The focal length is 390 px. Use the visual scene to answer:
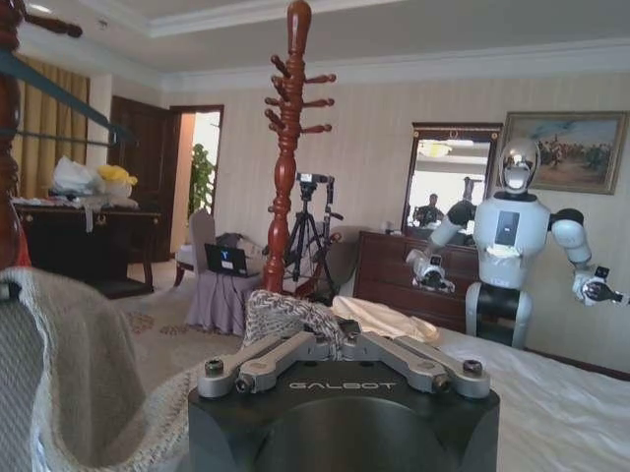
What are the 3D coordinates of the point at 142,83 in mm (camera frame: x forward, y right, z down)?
(4880, -2149, -1994)

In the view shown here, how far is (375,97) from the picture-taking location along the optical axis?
12.304 ft

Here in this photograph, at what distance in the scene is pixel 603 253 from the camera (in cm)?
290.2

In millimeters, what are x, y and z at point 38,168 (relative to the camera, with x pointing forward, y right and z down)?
(4348, -3097, -805)

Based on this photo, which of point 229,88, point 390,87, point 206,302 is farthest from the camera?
point 229,88

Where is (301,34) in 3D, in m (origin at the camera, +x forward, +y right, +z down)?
(1.370, -0.032, -0.731)

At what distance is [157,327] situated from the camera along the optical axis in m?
2.903

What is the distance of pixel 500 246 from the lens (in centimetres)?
159.8

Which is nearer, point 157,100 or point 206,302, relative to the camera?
point 206,302

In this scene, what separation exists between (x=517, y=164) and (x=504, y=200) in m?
0.163

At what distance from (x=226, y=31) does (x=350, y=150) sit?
158.4cm

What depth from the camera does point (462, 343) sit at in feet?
4.748

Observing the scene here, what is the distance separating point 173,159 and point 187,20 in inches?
80.68

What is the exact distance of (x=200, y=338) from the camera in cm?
280.7

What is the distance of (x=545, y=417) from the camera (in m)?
1.003

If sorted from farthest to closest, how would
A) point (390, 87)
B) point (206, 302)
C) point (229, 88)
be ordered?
point (229, 88), point (390, 87), point (206, 302)

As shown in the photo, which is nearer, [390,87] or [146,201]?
[390,87]

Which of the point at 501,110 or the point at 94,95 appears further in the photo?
the point at 94,95

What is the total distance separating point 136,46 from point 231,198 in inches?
75.78

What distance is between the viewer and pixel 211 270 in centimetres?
309.6

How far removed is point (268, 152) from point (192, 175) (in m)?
1.779

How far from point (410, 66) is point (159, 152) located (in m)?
3.320

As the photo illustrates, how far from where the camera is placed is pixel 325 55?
375.1 centimetres
